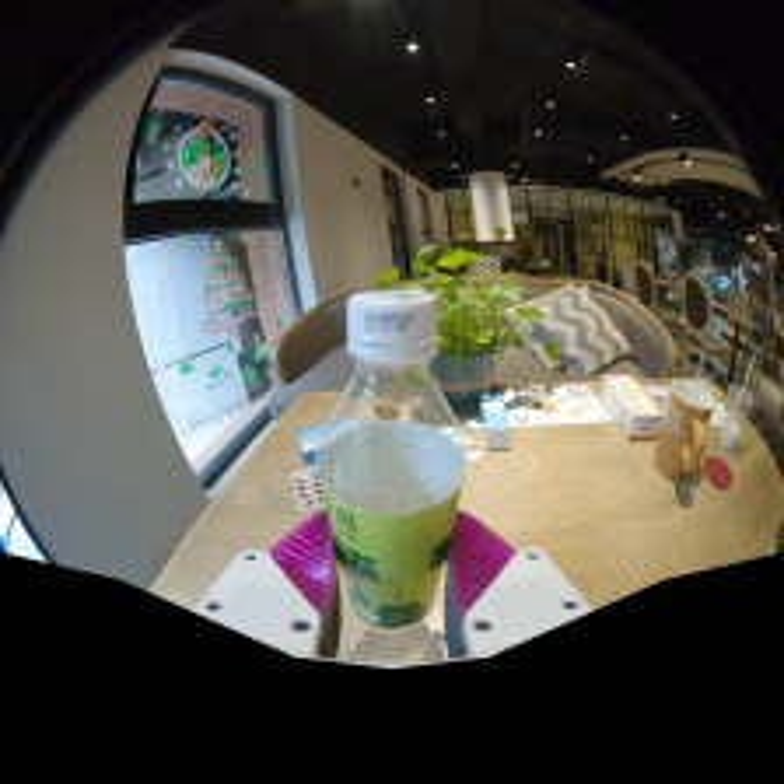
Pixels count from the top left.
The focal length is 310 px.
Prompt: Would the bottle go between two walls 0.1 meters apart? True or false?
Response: True.

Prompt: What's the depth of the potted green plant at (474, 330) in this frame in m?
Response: 0.477 meters.

